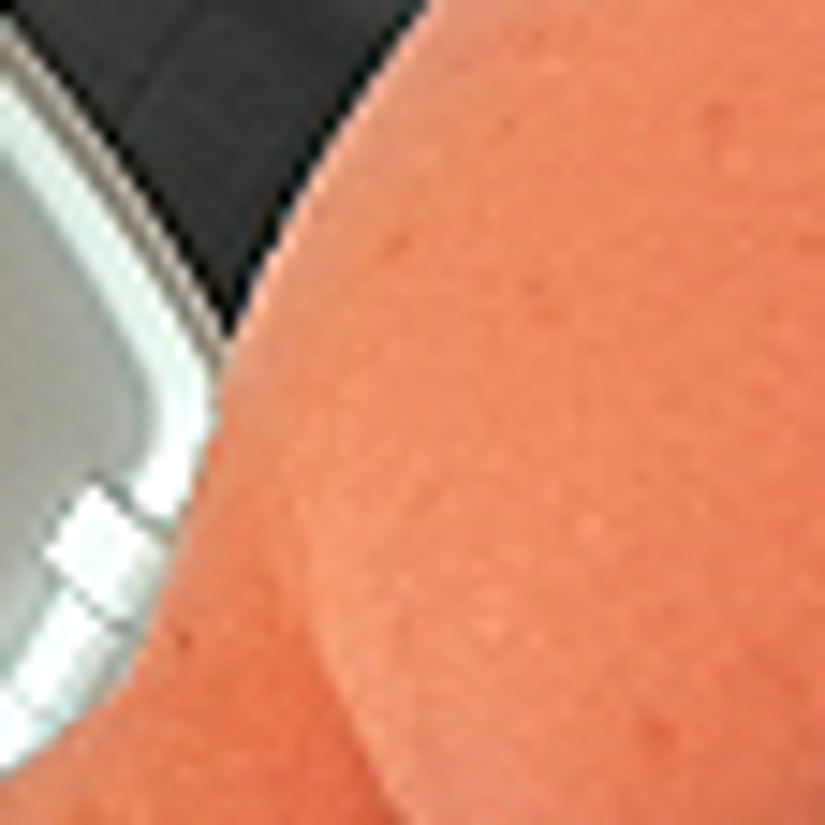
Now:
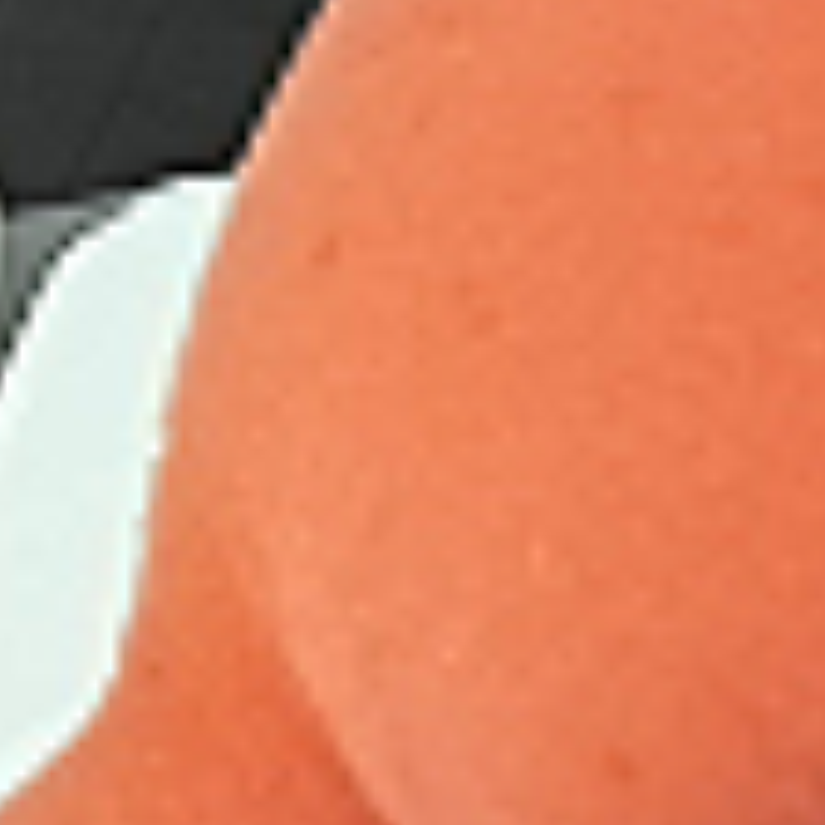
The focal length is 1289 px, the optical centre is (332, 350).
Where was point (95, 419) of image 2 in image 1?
hidden
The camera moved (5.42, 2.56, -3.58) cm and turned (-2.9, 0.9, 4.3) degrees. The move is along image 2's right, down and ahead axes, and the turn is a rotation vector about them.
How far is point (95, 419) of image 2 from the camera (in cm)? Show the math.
In image 1: hidden, so can't triangulate
Depth ≈ 27.1 cm
